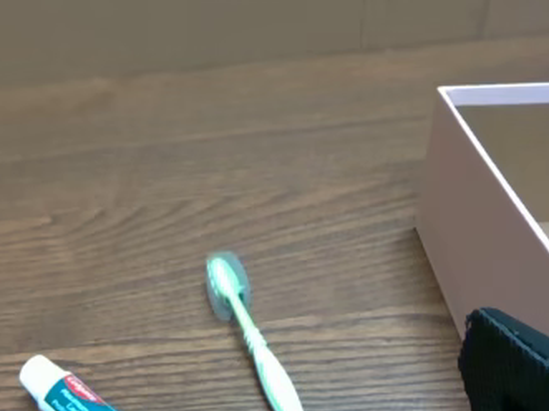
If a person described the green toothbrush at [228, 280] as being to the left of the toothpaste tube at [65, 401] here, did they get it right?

no

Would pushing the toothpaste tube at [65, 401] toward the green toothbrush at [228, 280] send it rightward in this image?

yes

